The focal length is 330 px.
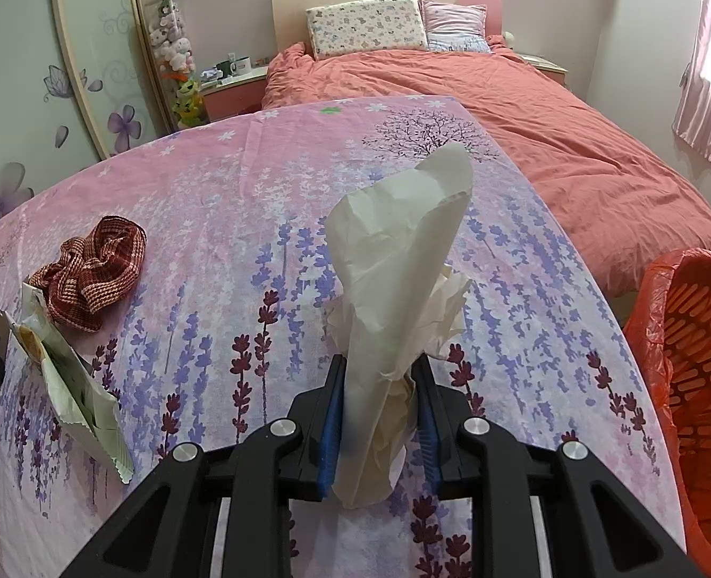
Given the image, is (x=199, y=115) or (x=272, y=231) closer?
(x=272, y=231)

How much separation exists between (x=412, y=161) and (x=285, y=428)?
20.4 cm

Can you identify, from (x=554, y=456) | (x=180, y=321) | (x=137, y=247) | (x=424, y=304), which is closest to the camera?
(x=554, y=456)

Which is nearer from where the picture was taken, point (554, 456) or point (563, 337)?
point (554, 456)

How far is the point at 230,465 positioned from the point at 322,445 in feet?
0.078

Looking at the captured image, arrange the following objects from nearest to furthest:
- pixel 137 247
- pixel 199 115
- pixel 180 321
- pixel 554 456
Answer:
1. pixel 554 456
2. pixel 180 321
3. pixel 137 247
4. pixel 199 115

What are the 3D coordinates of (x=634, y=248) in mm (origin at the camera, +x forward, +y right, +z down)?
(482, 559, -81)

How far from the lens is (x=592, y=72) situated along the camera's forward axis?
1.834m

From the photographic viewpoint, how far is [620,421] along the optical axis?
97 millimetres

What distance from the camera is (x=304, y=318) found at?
0.147 m

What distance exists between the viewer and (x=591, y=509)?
0.131 ft

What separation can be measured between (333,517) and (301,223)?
153mm

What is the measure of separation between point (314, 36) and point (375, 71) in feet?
1.845

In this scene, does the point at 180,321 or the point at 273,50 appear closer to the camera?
the point at 180,321

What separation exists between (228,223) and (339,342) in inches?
4.73

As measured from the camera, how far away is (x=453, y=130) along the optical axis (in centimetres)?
25.8

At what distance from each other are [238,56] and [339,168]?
83.21 inches

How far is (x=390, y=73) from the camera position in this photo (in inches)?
47.68

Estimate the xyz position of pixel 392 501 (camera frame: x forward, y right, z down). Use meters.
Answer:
(0.096, 0.011, 0.073)

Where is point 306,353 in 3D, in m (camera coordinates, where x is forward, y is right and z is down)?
(0.136, -0.021, 0.027)

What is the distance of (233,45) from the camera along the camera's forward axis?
1.555 metres

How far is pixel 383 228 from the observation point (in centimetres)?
9.9

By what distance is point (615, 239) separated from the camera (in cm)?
49.5
